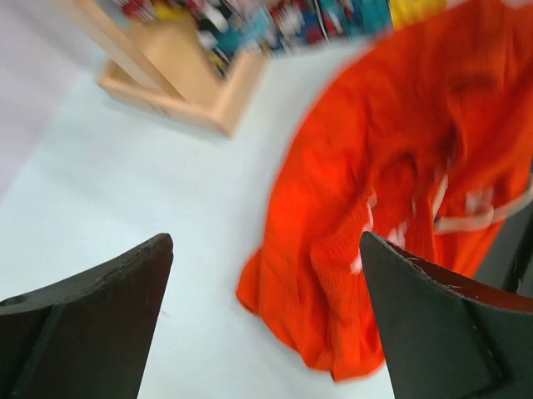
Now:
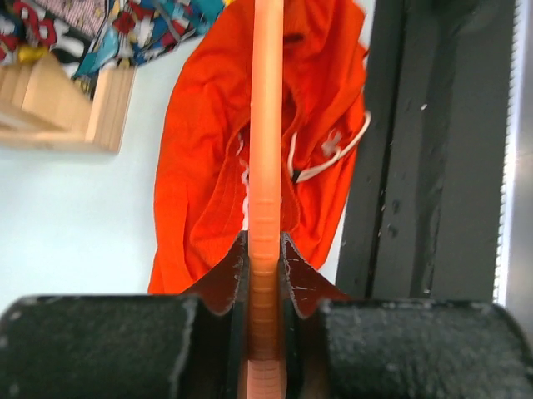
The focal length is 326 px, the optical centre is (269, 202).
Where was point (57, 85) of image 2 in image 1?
[186, 52]
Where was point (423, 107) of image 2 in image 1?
out of view
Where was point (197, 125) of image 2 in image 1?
[339, 138]
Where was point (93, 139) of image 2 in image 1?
[218, 118]
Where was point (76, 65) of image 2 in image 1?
[214, 38]
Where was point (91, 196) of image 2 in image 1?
[193, 174]
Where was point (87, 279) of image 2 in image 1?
hidden
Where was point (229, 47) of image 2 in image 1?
[393, 66]
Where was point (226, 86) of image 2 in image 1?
[376, 106]
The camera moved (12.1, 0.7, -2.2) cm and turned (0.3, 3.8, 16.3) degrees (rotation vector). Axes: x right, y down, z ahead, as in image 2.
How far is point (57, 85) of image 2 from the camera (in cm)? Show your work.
Match in image 1: (186, 52)
Lens distortion: small
Corrected for the turn = (186, 52) rotated by (-0.3, -3.8, -16.3) degrees = (123, 84)
Shift in x = 123 − 57 = 66 px
Pixels from centre = 123 − 269 = -146 px
Depth = (focal length × move right − pixels from centre × move ahead) / shift = (326 × 12.1 − (-146) × (-2.2)) / 66 = (3944.6 − 321.2) / 66 = 3623.4 / 66 = 54.9 cm
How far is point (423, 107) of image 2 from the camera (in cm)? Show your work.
Match in image 1: out of view, so can't triangulate
Estimated depth ≈ 38.4 cm
